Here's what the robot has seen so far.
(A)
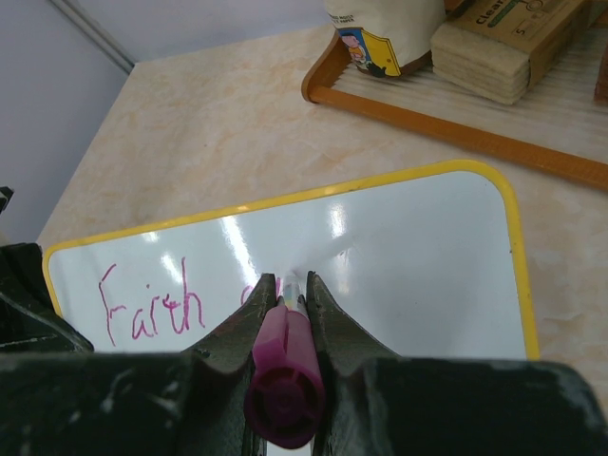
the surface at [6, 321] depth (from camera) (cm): 31.2
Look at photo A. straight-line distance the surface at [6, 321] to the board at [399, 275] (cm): 32.7
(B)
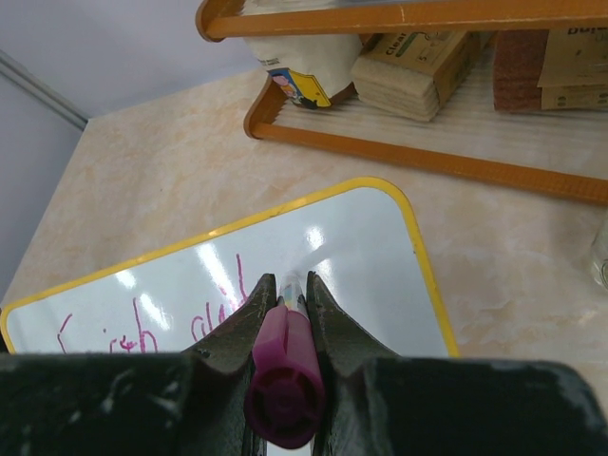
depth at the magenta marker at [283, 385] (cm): 7.4
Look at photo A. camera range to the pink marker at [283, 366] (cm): 7.0
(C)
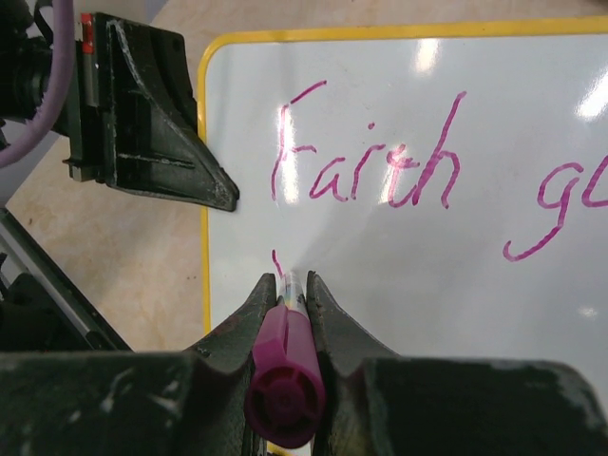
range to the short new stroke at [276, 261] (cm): 22.7
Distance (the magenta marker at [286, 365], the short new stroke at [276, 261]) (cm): 15.7
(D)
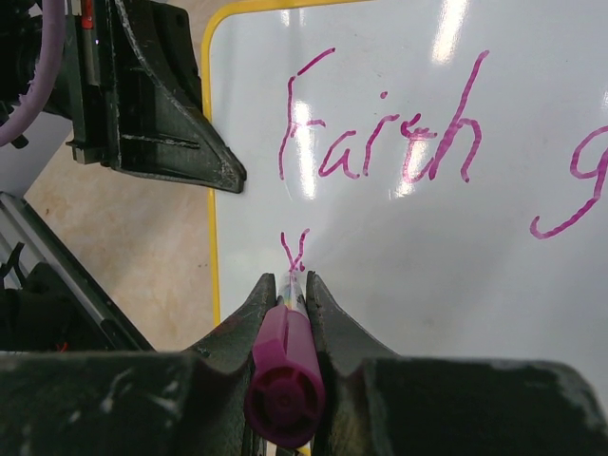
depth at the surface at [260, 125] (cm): 20.5
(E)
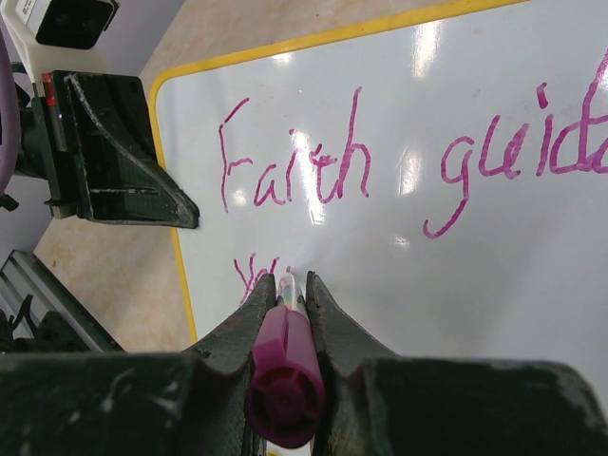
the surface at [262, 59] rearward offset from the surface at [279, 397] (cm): 11.8
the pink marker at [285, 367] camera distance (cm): 7.4
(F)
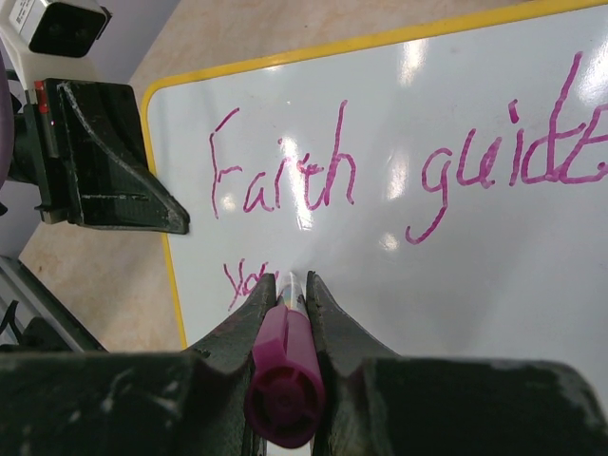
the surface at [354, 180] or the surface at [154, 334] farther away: surface at [154, 334]
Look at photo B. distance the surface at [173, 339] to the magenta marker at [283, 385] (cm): 21.3
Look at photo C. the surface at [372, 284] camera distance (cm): 19.9
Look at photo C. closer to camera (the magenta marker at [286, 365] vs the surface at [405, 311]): magenta marker at [286, 365]
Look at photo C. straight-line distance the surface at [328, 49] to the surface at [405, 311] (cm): 13.8
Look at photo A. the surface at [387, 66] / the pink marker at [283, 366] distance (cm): 42.8
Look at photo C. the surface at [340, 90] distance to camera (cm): 18.4
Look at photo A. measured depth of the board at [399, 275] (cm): 20.0
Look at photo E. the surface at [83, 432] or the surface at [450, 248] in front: surface at [83, 432]
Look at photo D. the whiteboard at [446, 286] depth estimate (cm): 17.3
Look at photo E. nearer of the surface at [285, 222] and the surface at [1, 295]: surface at [285, 222]
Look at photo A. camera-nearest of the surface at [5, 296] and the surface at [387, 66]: surface at [5, 296]
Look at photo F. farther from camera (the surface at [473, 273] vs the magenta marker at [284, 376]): surface at [473, 273]
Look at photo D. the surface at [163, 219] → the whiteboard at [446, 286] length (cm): 34.3
